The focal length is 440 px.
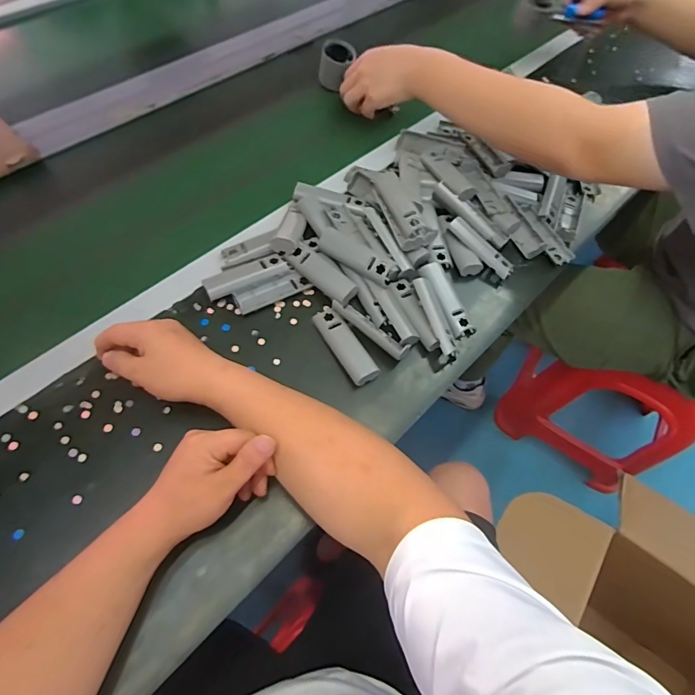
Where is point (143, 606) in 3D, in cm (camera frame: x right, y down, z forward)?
(-17.3, 22.0, 37.2)

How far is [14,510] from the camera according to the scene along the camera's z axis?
41.1cm

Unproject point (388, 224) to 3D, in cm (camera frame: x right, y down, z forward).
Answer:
(5.4, -16.4, 58.4)

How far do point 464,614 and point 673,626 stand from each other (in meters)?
1.16

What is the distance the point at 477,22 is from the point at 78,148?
35.19 inches

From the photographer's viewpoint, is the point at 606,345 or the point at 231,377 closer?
the point at 231,377

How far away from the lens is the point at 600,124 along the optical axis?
52.8cm

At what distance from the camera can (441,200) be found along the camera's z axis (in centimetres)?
62.0

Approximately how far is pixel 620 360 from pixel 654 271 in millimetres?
176

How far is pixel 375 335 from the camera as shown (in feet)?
1.73

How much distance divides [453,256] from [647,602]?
3.685ft

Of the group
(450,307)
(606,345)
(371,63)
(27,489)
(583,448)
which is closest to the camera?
(27,489)

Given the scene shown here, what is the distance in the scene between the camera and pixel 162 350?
0.43 metres

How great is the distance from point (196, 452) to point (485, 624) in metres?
0.25

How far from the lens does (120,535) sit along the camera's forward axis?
0.36m

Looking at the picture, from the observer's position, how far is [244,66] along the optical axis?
0.82m

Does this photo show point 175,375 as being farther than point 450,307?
No

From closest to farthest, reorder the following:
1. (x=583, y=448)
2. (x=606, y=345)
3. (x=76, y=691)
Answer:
(x=76, y=691) < (x=606, y=345) < (x=583, y=448)

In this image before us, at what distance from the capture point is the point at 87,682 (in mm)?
328

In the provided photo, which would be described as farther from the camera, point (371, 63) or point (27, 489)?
point (371, 63)

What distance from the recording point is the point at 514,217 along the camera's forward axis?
638 mm

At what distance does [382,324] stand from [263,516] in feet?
0.83

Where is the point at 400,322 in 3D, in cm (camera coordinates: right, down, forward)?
(6.3, -3.0, 52.2)
